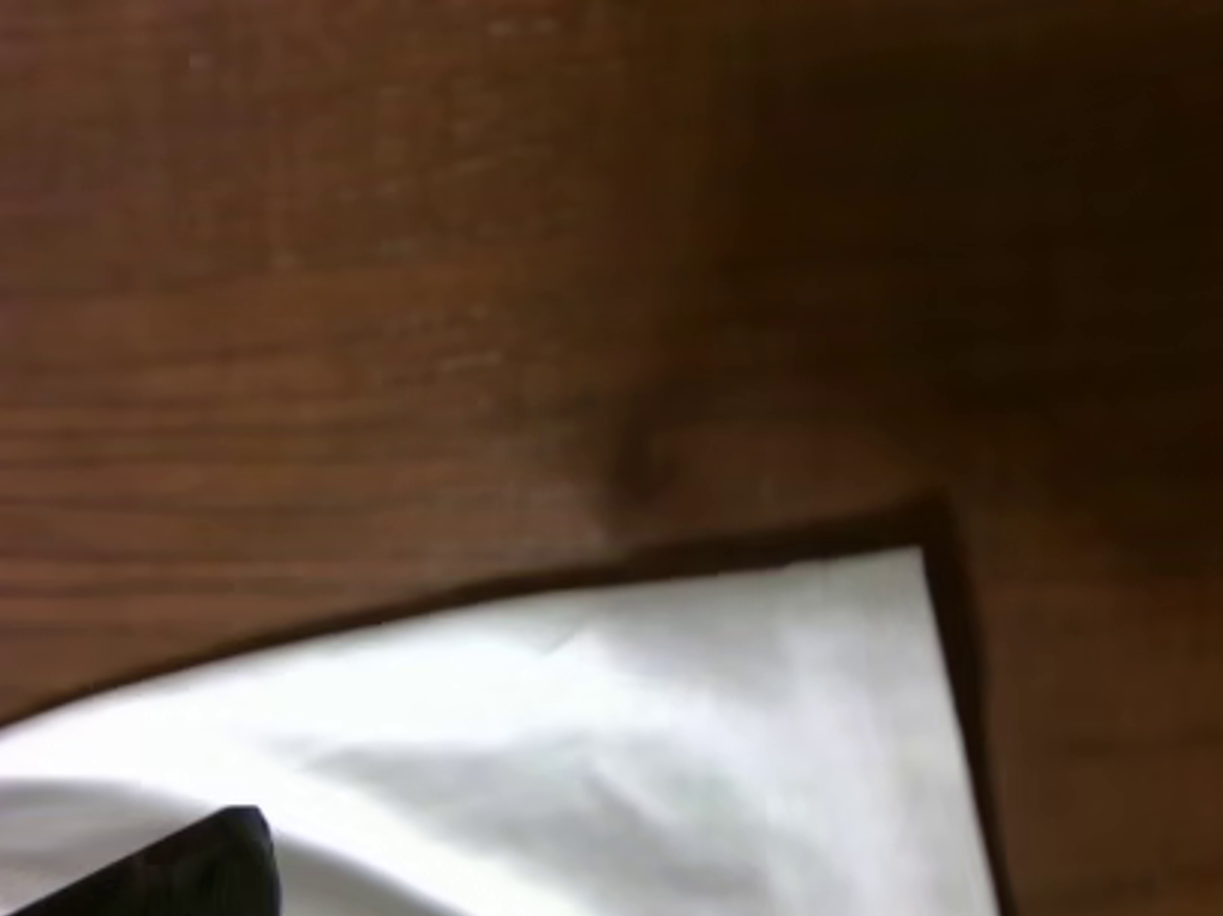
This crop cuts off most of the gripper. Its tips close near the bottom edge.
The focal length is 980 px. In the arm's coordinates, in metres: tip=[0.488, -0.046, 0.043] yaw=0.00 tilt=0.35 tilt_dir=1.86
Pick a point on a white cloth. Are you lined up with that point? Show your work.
White cloth: at (608, 794)
Where the gripper would land: (792, 745)
Error right in the image ≈ -0.028 m
Error up in the image ≈ -0.009 m
Image right, in the arm's axes = (cos(yaw), sin(yaw)) = (cos(0.00), sin(0.00)) = (1.000, 0.000)
Image up, in the arm's axes = (-sin(yaw), cos(yaw)) = (0.000, 1.000)
Move = error right * image right + error up * image up = -0.028 * (1.000, 0.000) + (-0.009) * (0.000, 1.000) = (-0.028, -0.009) m
Target = tip + move = (0.488, -0.046) + (-0.028, -0.009) = (0.460, -0.055) m
Distance to move = sqrt((-0.028)^2 + (-0.009)^2) = 0.029 m
Lined up (within 0.02 m)? 0.029 >= 0.02, so no
